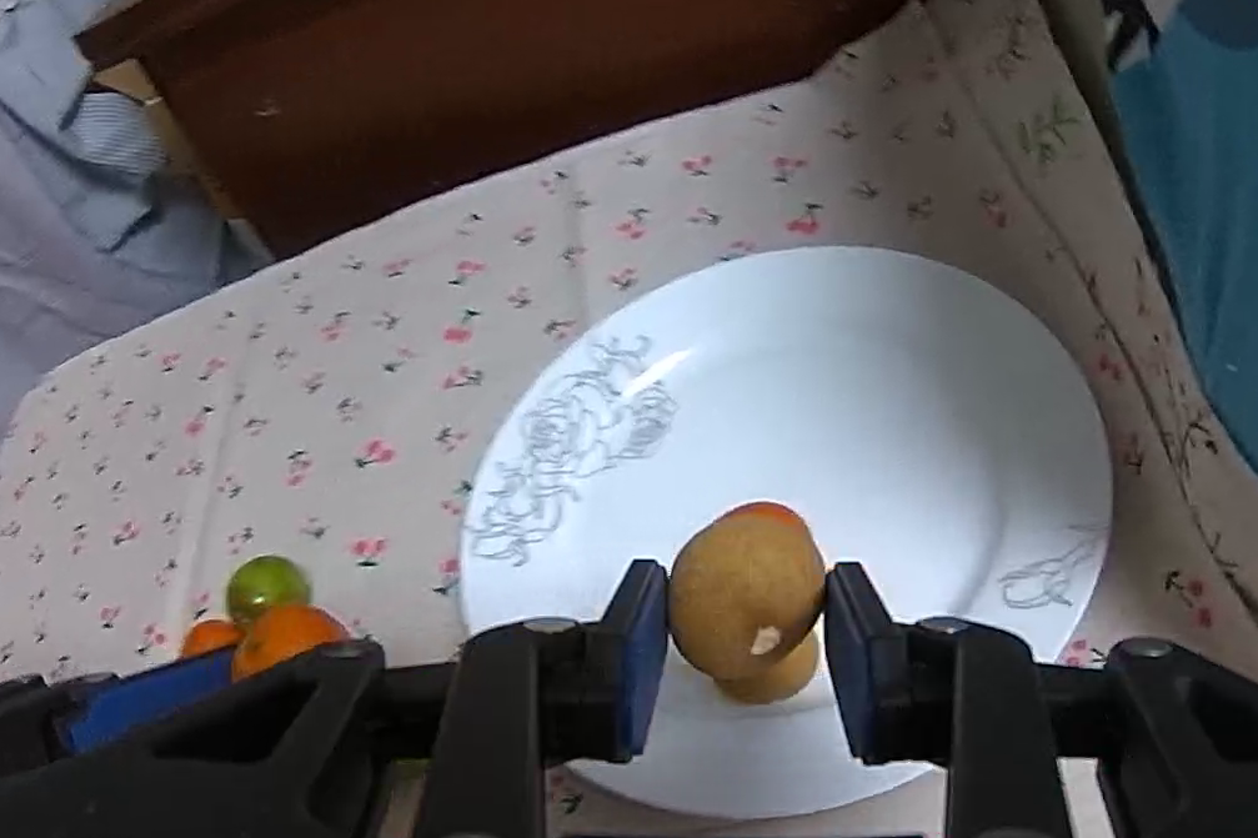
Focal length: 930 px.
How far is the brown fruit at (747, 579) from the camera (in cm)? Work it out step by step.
True span ≈ 2.7 cm
Edges: (742, 679), (751, 512)
Apparent span = sqrt((751 - 742)^2 + (679 - 512)^2) = 167 px
Depth = focal length * true span / apparent span = 930 * 2.7 / 167 = 15.0 cm
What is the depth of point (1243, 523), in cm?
18.8
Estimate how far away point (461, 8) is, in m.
0.418
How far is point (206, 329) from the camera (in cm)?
45.2
